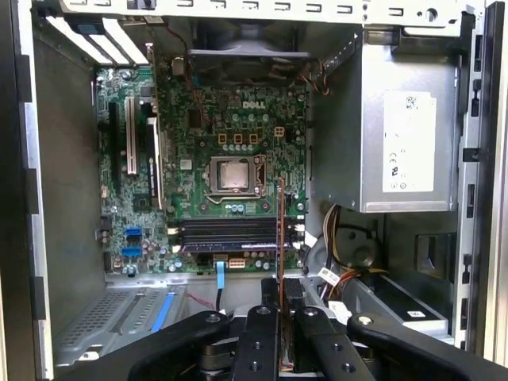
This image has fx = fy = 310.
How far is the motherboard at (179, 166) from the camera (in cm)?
36.7
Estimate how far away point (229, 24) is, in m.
0.222
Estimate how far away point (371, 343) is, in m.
0.099
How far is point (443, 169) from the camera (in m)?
0.249
